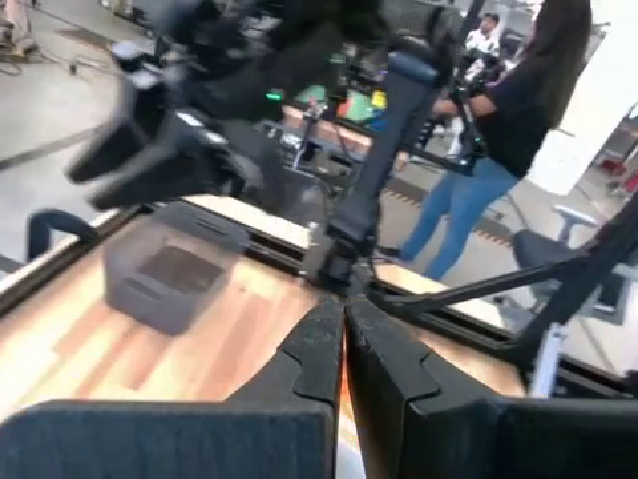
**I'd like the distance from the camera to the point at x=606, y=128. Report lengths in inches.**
From the viewpoint of this photo, the point at x=606, y=128 is 157.0 inches away.

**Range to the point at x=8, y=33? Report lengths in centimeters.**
The distance from the camera to the point at x=8, y=33 is 361.0 centimeters.

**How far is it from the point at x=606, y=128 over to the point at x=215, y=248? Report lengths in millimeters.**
A string stretched from the point at x=606, y=128 to the point at x=215, y=248 would measure 4419 millimeters.

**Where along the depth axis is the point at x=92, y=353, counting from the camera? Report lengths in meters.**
The point at x=92, y=353 sits 0.495 meters from the camera.

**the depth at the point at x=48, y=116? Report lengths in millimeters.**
The distance between the lens and the point at x=48, y=116 is 2838 millimeters.

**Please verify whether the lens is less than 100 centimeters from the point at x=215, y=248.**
Yep

